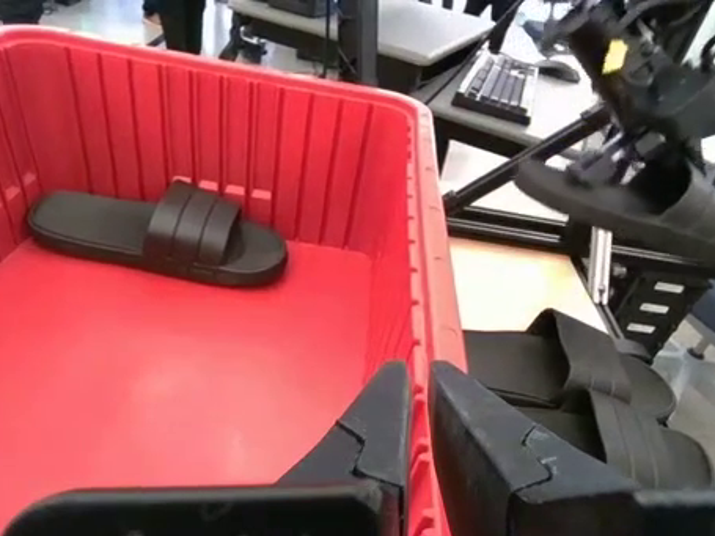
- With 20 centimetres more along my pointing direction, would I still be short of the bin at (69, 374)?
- yes
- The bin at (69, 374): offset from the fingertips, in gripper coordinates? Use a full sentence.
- The TCP reaches the bin at (69, 374) after a tool-frame translation of 0.270 metres left, 0.162 metres down and 0.284 metres forward.
